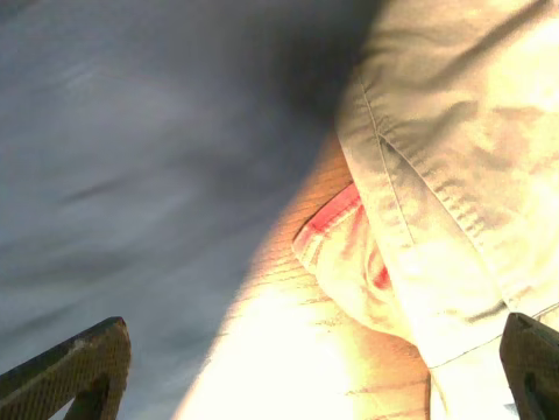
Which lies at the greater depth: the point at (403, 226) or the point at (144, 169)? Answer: the point at (144, 169)
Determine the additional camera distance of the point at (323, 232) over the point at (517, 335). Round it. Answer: 16 cm
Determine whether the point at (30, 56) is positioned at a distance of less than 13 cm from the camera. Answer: no
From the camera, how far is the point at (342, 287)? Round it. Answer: 24 cm
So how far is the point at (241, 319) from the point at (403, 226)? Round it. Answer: 13 cm
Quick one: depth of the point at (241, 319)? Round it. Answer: 26 cm
